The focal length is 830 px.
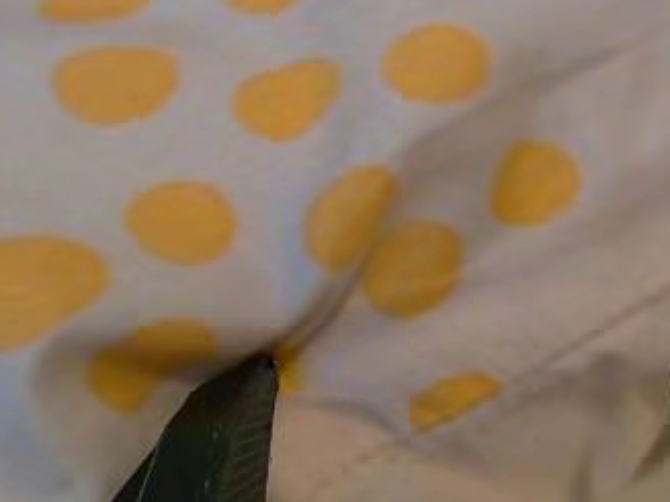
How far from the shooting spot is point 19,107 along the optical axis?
0.315 feet

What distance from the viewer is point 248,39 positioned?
10.7 cm

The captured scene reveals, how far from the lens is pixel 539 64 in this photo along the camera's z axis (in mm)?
111

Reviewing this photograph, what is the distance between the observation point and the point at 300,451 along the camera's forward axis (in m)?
0.107

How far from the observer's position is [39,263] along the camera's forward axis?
8.8 centimetres

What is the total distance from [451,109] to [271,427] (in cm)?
4.5

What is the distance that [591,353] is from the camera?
0.381ft

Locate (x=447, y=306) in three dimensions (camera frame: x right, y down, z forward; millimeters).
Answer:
(15, 7, 111)

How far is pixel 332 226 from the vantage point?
0.323ft

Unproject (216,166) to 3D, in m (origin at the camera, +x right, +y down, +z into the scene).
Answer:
(-0.014, -0.010, 0.098)

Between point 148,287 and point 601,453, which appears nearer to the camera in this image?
point 148,287

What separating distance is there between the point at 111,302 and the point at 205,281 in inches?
0.41

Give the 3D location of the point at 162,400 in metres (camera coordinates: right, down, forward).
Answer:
(-0.019, 0.017, 0.096)

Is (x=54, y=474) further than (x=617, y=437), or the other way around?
(x=617, y=437)

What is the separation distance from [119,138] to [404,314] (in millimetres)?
41

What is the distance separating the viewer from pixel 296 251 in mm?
98

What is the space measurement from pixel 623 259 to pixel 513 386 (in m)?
0.026

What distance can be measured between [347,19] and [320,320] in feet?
0.129

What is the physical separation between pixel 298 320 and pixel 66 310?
0.087 feet

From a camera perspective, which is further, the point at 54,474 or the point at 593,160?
the point at 593,160

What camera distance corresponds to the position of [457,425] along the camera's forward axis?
112 millimetres
